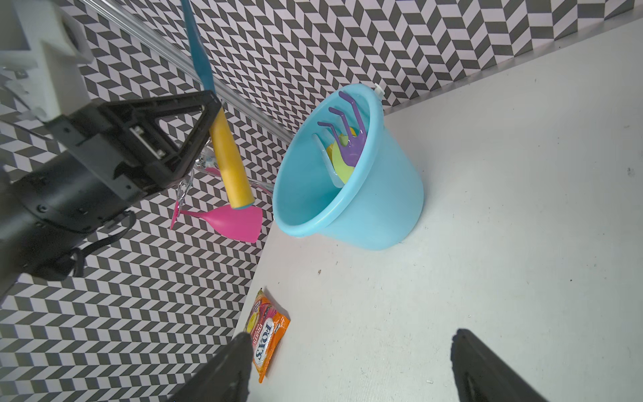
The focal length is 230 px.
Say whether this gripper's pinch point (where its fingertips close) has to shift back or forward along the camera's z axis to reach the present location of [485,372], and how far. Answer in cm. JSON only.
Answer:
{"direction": "back", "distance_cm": 2.5}

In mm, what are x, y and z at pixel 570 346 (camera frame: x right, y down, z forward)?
(222, 121, 212)

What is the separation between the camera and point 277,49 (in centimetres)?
50.3

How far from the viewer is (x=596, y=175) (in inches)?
9.60

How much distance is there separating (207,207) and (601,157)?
80.6 cm

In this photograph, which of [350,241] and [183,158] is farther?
[350,241]

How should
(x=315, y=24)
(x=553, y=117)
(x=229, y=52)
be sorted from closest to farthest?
(x=553, y=117), (x=315, y=24), (x=229, y=52)

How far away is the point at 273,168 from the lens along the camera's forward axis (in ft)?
2.63

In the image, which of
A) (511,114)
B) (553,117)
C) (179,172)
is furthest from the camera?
(511,114)

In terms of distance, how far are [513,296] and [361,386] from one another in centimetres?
23.8

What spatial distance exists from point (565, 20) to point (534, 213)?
25.6cm

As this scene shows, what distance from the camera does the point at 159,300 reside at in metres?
0.59

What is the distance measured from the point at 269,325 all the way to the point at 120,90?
2.062ft

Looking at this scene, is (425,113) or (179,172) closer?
(179,172)

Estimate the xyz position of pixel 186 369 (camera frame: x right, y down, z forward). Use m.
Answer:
(-0.433, 0.429, 0.644)

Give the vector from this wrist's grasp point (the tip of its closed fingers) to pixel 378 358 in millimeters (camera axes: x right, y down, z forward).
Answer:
(57, 155, 238)

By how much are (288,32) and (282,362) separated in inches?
24.95

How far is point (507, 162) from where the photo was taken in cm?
30.9

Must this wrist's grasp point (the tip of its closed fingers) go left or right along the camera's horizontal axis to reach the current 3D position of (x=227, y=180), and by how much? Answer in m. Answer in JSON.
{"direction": "left", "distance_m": 0.116}

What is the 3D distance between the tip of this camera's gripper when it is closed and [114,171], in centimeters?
20.3

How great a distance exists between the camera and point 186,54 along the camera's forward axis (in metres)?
0.60

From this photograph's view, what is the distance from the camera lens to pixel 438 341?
0.947 ft

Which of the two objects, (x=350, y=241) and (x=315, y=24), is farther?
(x=315, y=24)

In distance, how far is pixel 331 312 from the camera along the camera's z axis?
0.42m

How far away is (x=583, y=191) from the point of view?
0.809 ft

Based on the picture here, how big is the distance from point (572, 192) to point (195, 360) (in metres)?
0.90

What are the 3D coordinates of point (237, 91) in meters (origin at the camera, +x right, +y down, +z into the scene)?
(-0.308, -0.342, 0.698)
